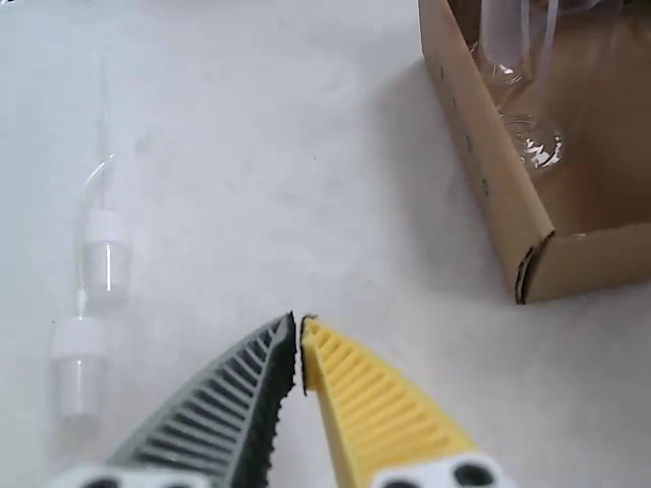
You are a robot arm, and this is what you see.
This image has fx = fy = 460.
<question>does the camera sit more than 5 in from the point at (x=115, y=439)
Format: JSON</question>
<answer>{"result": true}</answer>
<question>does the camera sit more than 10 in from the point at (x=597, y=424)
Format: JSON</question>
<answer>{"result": false}</answer>
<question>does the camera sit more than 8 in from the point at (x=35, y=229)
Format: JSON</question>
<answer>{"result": true}</answer>
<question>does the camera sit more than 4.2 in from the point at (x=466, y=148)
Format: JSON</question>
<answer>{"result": true}</answer>
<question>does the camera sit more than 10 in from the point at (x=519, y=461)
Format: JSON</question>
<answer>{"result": false}</answer>
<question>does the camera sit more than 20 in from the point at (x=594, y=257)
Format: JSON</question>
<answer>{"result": false}</answer>
